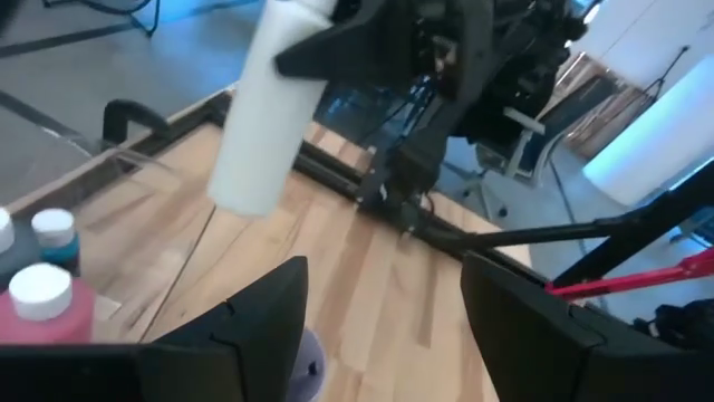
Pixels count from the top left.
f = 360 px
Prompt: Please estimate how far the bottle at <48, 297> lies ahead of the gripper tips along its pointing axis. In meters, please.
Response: 0.077m from the fingertips.

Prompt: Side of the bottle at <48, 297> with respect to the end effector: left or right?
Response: That's left.

